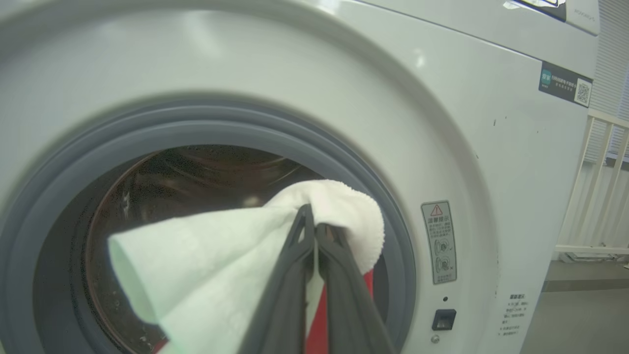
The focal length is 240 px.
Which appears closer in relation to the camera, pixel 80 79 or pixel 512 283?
pixel 80 79

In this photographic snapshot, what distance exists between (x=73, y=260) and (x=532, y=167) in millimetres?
407

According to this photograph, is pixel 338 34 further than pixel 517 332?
No

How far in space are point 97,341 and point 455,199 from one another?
0.37 metres

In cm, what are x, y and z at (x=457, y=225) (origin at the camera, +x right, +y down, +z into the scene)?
(12.7, 4.8, 21.0)

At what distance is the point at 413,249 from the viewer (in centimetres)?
20.7

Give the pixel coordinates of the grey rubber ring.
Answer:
(401, 275)

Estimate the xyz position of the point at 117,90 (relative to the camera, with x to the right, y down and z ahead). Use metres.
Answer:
(-0.125, -0.052, 0.149)

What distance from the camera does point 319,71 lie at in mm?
170

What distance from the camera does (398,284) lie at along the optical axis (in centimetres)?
20.7

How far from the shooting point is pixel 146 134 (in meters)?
0.16

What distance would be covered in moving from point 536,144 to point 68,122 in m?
0.35

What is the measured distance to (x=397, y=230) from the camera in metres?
0.20

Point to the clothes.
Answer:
(221, 255)

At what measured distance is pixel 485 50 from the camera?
176 mm

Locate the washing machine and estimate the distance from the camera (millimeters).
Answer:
(491, 123), 186 millimeters

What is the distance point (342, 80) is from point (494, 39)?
0.12m

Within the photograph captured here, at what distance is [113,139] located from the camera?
152 mm

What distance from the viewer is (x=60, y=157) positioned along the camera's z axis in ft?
0.47
